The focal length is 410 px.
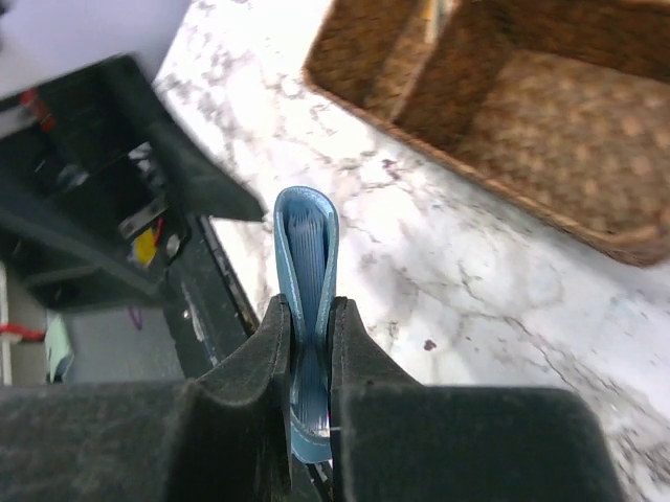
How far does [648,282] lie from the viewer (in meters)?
0.219

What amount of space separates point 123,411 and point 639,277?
0.262 meters

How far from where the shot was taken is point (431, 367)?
295 mm

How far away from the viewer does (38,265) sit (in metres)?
0.204

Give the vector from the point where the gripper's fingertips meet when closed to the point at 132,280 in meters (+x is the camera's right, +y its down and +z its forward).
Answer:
(-0.087, -0.007, 0.035)

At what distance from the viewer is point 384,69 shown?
35.7 cm

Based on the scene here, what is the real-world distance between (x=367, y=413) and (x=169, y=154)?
0.243m

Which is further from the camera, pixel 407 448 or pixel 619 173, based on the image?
pixel 619 173

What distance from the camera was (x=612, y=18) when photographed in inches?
7.69

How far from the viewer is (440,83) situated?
25.7cm

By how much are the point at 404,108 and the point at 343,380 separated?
0.689 ft

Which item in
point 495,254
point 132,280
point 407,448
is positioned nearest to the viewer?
point 407,448

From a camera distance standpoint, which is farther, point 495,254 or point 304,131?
point 304,131

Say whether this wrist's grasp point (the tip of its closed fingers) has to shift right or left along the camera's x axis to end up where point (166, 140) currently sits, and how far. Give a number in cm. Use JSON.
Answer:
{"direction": "left", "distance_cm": 9.3}

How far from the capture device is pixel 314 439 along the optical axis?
112 millimetres

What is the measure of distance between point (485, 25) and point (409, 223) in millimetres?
142

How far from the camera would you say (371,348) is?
95mm

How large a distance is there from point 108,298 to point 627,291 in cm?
27.5

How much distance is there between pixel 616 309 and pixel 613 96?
4.92 inches

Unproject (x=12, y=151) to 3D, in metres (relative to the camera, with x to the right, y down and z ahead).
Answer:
(-0.168, -0.053, 0.208)

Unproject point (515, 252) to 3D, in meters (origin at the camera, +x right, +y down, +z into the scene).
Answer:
(0.116, -0.001, 0.267)

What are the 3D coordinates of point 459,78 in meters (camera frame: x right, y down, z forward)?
(0.079, -0.114, 0.265)

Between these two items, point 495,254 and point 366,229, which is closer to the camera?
point 495,254

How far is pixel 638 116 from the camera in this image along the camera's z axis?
23.1 cm

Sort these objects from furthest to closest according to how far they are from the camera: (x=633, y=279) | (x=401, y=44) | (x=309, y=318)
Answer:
(x=401, y=44), (x=633, y=279), (x=309, y=318)

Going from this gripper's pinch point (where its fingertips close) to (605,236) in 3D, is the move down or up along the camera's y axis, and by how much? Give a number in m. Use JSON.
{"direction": "up", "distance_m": 0.027}

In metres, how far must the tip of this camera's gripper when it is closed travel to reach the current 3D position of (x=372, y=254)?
0.199
